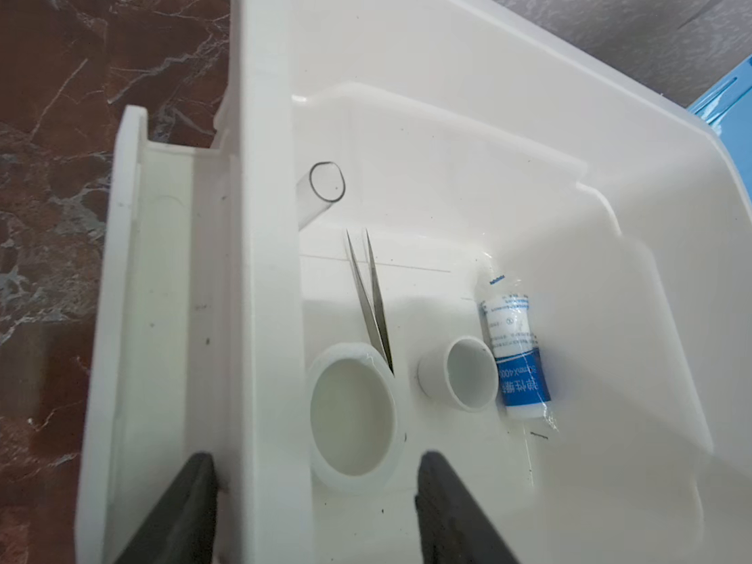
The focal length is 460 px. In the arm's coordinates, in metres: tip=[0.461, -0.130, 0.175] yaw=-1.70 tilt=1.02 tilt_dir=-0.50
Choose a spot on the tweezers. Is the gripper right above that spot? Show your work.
Tweezers: pixel (372, 310)
Going straight down, the gripper lands at: (139, 471)
Offset right in the image ≈ 0.115 m
Offset up in the image ≈ 0.080 m
Image right, in the arm's axes = (cos(yaw), sin(yaw)) = (cos(-1.70), sin(-1.70)) = (-0.129, -0.992)
Image up, in the arm's axes = (-sin(yaw), cos(yaw)) = (0.992, -0.129)
Move = offset right × image right + offset up × image up = 0.115 × (-0.129, -0.992) + 0.080 × (0.992, -0.129) = (0.065, -0.124) m
Goal = tip + move = (0.461, -0.130) + (0.065, -0.124) = (0.526, -0.254) m
Length of the move = √(0.065² + (-0.124)²) = 0.140 m
Lined up (within 0.02 m)? 0.140 ≥ 0.02, so no
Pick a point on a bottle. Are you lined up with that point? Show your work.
Bottle: pixel (503, 301)
Going straight down, the gripper lands at: (139, 471)
Offset right in the image ≈ 0.230 m
Offset up in the image ≈ 0.101 m
Image right, in the arm's axes = (cos(yaw), sin(yaw)) = (cos(-1.70), sin(-1.70)) = (-0.129, -0.992)
Image up, in the arm's axes = (-sin(yaw), cos(yaw)) = (0.992, -0.129)
Move = offset right × image right + offset up × image up = 0.230 × (-0.129, -0.992) + 0.101 × (0.992, -0.129) = (0.071, -0.241) m
Goal = tip + move = (0.461, -0.130) + (0.071, -0.241) = (0.532, -0.371) m
Length of the move = √(0.071² + (-0.241)²) = 0.251 m
Lined up (within 0.02 m)? 0.251 ≥ 0.02, so no
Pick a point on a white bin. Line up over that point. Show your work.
White bin: pixel (688, 510)
Going straight down, the gripper lands at: (139, 471)
Offset right in the image ≈ 0.263 m
Offset up in the image ≈ -0.019 m
Image right, in the arm's axes = (cos(yaw), sin(yaw)) = (cos(-1.70), sin(-1.70)) = (-0.129, -0.992)
Image up, in the arm's axes = (-sin(yaw), cos(yaw)) = (0.992, -0.129)
Move = offset right × image right + offset up × image up = 0.263 × (-0.129, -0.992) + (-0.019) × (0.992, -0.129) = (-0.053, -0.258) m
Goal = tip + move = (0.461, -0.130) + (-0.053, -0.258) = (0.408, -0.388) m
Length of the move = √((-0.053)² + (-0.258)²) = 0.263 m
Lined up already (within 0.02 m)? 0.263 ≥ 0.02, so no
